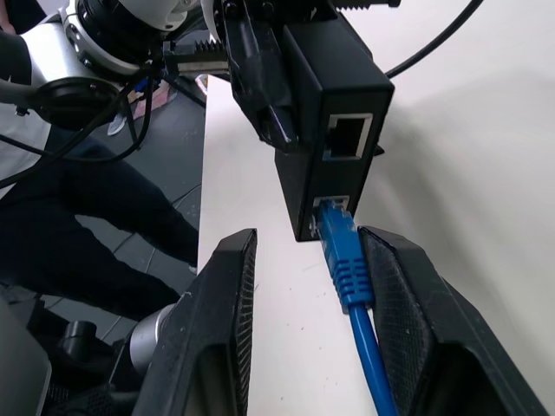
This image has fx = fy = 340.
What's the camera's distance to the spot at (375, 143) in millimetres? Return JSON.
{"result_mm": 99}
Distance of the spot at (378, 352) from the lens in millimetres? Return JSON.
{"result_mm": 79}
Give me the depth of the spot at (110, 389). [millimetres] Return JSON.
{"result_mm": 314}
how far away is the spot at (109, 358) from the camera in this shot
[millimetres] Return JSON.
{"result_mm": 436}
